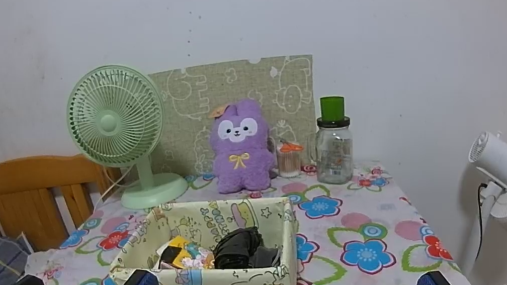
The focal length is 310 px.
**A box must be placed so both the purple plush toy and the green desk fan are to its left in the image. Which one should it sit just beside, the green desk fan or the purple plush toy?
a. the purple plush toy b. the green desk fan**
a

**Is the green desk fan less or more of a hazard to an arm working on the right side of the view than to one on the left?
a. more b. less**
b

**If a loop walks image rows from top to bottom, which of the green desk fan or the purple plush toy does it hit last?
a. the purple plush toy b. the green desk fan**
a

